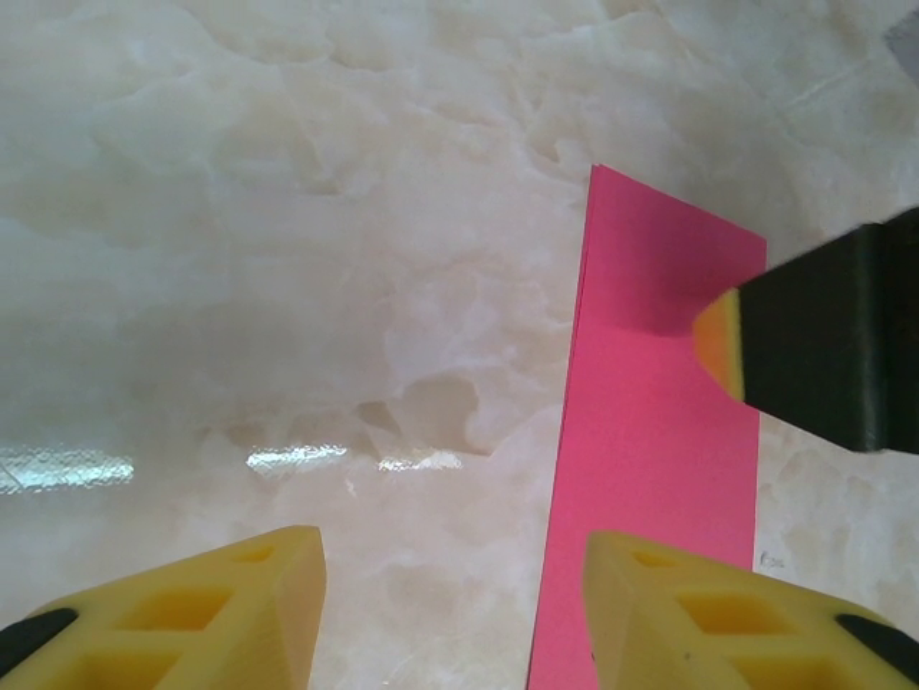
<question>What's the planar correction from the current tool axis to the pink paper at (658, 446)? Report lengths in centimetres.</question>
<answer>Right 7.7 centimetres / down 5.4 centimetres</answer>
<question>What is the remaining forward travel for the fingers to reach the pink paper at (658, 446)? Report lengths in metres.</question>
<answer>About 0.106 metres</answer>
